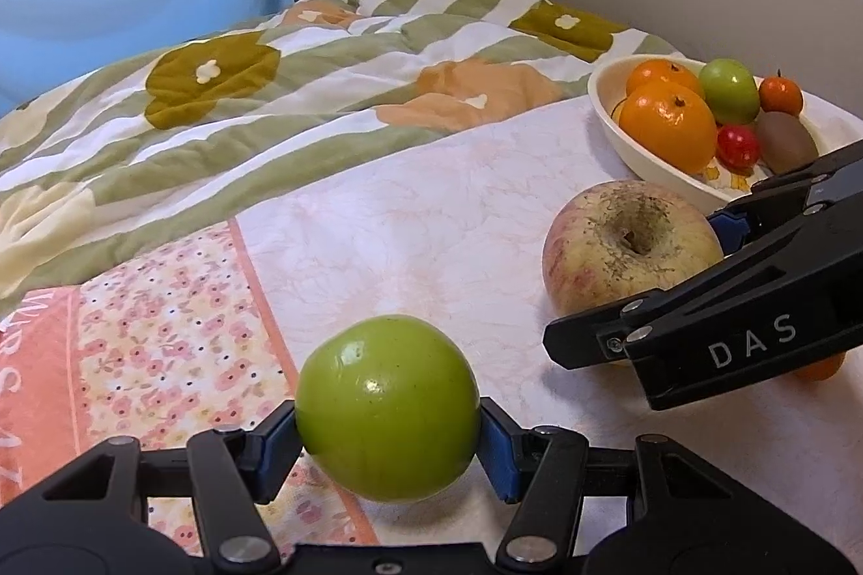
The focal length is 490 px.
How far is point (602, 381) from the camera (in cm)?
18.8
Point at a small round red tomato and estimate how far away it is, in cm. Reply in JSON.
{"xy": [738, 149], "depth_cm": 24.6}
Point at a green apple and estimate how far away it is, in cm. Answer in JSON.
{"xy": [387, 399], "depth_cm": 12.7}
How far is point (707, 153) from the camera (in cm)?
22.9
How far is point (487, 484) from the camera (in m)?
0.17
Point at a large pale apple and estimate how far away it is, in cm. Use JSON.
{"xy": [622, 238], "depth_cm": 16.0}
